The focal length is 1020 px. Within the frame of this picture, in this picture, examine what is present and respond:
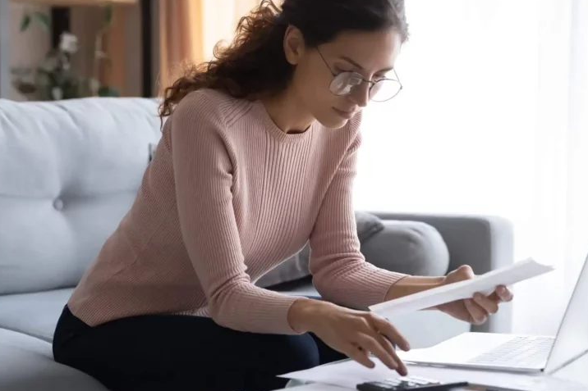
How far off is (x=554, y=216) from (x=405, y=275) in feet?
4.64

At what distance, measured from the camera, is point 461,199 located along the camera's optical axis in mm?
2983

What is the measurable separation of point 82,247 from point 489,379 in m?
1.21

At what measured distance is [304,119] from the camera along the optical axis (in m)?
1.54

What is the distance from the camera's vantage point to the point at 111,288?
4.85ft

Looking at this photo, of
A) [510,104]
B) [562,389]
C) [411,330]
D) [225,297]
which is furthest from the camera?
[510,104]

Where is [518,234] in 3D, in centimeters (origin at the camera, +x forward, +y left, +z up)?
(289, -64, -11)

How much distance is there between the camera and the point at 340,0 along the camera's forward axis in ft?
4.48

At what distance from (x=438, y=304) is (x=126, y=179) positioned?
3.88 ft

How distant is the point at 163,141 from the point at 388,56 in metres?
0.36

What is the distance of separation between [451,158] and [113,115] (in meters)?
1.12

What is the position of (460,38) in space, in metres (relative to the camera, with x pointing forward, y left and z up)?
(2.94, -0.48, 0.46)

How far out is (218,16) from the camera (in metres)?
3.26

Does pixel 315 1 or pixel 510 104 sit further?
pixel 510 104

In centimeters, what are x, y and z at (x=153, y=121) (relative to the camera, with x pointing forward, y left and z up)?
(236, 33, 17)

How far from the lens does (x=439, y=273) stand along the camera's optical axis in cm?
216

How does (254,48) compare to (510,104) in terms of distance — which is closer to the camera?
(254,48)

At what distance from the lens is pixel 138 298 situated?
58.0 inches

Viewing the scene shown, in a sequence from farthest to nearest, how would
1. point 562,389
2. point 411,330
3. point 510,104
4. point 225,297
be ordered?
point 510,104, point 411,330, point 225,297, point 562,389

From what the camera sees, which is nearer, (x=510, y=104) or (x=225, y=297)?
(x=225, y=297)

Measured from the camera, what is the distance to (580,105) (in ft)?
8.96

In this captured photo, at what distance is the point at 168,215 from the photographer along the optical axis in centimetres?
146

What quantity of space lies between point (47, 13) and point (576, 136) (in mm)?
1810
